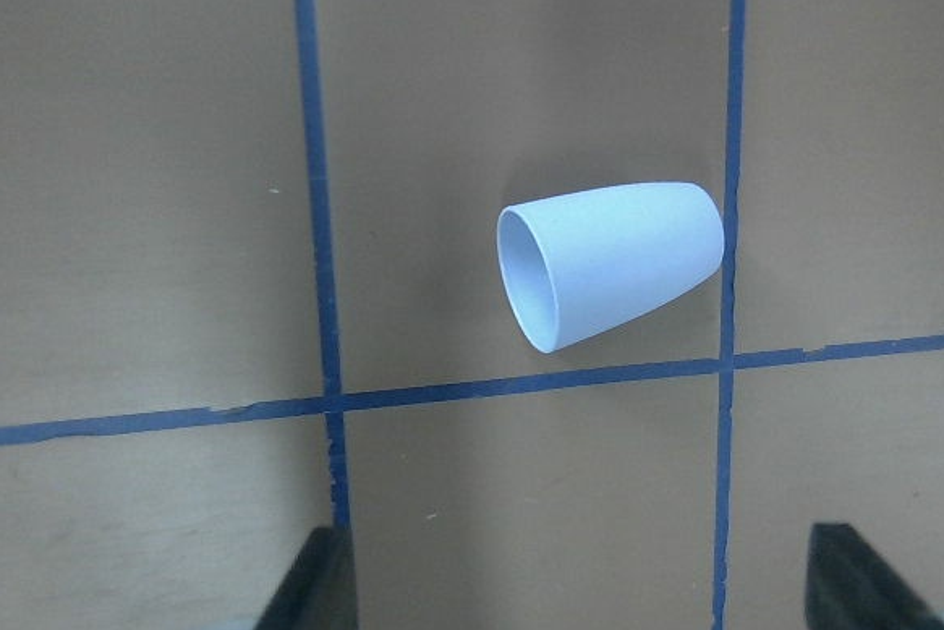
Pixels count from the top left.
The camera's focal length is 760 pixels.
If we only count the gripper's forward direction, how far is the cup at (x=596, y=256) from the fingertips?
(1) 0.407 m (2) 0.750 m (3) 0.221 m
3
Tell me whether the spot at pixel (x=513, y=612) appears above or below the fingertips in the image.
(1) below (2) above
1
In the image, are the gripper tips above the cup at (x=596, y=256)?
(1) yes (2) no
2
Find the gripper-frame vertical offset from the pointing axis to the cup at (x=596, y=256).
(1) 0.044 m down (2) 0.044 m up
2
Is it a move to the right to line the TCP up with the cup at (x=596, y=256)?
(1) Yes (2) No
1
